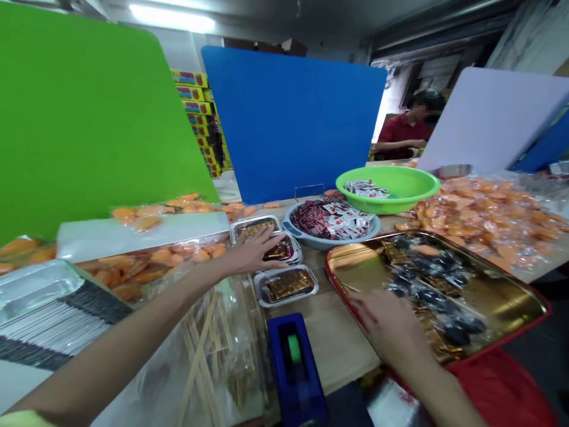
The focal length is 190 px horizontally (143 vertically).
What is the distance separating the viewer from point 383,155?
1.757 m

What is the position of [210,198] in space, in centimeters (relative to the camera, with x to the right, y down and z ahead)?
(-28.1, -8.0, 76.2)

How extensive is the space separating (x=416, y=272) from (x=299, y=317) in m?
0.326

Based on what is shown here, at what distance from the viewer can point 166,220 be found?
54.8 cm

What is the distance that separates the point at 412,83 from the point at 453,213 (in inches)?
325.46

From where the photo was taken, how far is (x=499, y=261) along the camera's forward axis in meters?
0.465

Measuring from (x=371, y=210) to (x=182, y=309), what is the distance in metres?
0.532

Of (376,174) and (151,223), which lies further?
(376,174)

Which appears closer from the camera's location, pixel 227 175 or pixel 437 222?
pixel 437 222

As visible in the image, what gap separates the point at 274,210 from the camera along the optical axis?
0.791 meters

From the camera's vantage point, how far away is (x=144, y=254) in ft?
1.752

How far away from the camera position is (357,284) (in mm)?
437

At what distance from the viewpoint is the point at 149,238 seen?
1.696 feet

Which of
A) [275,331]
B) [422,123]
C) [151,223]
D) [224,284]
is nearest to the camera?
[275,331]

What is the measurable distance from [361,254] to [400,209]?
8.61 inches

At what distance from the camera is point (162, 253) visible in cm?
51.0

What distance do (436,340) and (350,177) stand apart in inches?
23.21

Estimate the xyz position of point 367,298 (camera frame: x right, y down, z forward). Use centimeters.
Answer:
(11.8, 16.0, 25.2)

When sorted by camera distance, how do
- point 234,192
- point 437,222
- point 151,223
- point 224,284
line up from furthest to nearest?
point 234,192, point 437,222, point 151,223, point 224,284

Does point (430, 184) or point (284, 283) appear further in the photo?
point (430, 184)

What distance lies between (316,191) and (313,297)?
0.613 meters

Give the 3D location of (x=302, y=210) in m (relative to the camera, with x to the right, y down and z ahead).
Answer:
(0.063, -0.012, 0.612)

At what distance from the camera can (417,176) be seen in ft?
1.809
